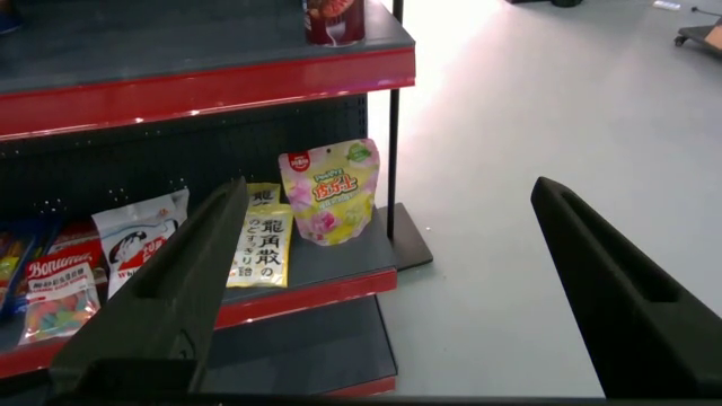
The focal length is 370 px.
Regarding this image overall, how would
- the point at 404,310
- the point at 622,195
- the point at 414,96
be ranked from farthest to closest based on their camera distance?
the point at 414,96 > the point at 622,195 > the point at 404,310

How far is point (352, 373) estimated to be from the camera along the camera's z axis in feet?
3.153

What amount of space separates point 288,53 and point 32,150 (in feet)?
2.029

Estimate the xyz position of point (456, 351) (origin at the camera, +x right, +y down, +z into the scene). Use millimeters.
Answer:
(279, 436, 1114)

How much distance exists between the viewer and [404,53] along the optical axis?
39.1 cm

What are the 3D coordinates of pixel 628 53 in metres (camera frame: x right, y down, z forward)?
(1.800, -1.032, 2.520)

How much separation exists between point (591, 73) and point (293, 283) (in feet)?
7.969

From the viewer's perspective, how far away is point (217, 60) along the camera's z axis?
367 millimetres

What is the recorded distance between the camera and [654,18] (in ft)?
9.609

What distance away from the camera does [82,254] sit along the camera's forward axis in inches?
26.45

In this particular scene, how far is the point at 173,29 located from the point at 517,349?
3.820 feet

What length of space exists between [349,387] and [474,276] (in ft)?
1.927

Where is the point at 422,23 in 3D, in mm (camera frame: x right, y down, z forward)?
(437, -1336, 2716)

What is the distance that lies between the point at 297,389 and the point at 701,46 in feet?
11.254

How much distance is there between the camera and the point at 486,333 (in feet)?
3.783

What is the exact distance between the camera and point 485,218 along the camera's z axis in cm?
148.6

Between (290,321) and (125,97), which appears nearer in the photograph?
(125,97)

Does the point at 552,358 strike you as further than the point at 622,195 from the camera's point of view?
No

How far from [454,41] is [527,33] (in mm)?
576

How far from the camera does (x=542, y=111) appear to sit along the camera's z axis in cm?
201.7

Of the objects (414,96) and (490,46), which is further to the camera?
(490,46)

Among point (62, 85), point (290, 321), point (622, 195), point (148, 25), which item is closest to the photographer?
point (62, 85)

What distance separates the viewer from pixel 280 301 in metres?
0.669
